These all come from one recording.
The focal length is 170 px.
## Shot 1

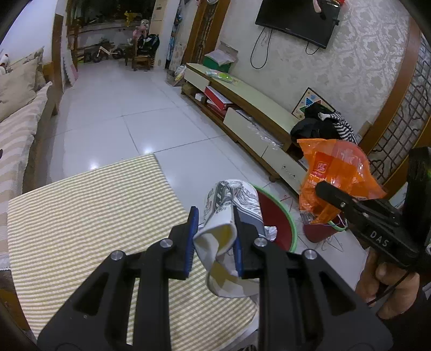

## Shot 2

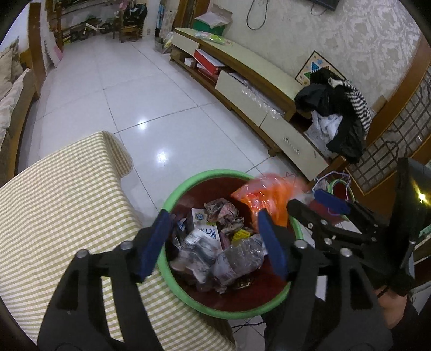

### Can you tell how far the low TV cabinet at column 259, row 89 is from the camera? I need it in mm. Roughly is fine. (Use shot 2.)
956

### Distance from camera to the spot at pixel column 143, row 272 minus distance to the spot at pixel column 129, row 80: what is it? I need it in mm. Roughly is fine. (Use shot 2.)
-1109

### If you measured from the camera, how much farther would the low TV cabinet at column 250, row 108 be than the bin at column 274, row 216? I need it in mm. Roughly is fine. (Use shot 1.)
720

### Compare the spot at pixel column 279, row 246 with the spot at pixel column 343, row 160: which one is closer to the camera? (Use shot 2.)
spot at pixel column 279, row 246

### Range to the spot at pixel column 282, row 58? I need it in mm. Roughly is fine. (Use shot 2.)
1014

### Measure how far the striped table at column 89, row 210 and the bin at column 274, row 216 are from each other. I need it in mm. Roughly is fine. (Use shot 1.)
492

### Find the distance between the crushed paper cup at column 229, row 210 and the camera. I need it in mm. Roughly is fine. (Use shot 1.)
98

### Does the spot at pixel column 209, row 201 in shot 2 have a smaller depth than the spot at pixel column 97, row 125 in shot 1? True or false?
true

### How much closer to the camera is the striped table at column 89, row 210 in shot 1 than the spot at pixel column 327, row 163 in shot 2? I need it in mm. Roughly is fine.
472

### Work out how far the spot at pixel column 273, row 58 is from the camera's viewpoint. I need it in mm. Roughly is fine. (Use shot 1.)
1229

